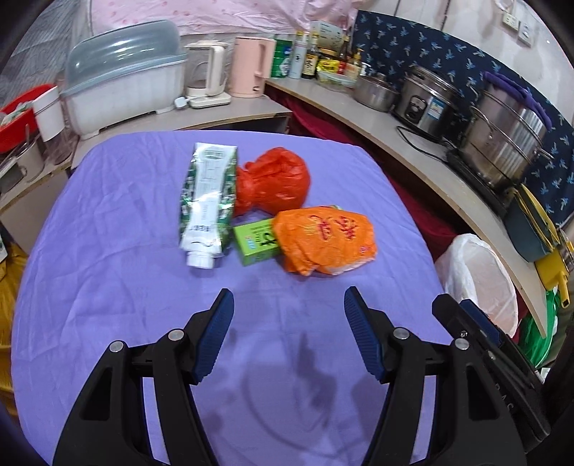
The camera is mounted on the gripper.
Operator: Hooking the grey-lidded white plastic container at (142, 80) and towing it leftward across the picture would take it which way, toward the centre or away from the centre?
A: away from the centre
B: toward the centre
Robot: A
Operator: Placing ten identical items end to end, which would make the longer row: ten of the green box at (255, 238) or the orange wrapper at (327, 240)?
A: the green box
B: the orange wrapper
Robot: B
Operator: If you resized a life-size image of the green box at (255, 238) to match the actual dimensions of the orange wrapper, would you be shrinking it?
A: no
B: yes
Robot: A
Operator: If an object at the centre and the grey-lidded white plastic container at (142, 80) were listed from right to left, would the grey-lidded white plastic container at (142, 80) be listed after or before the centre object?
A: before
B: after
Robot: B
